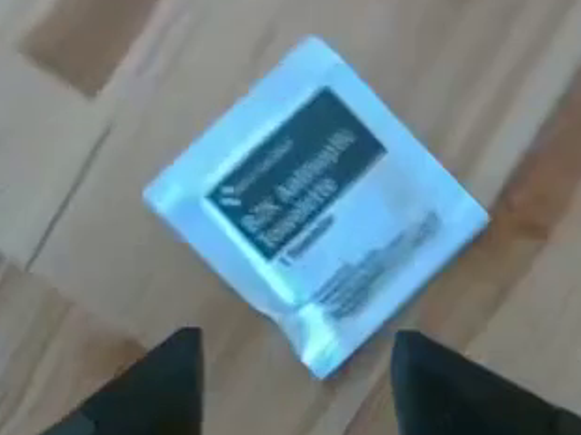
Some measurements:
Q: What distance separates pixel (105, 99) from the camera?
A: 5.2 inches.
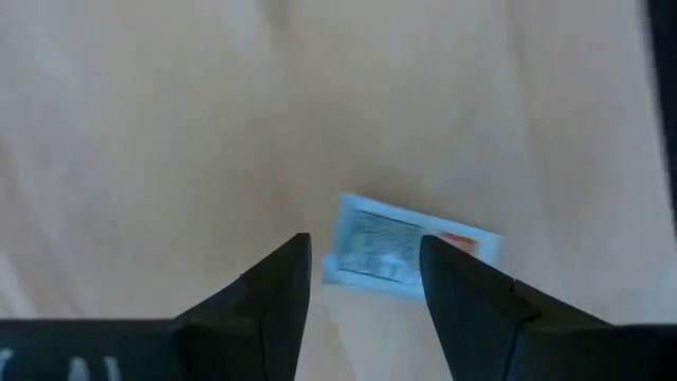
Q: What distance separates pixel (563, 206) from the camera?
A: 4.8 inches.
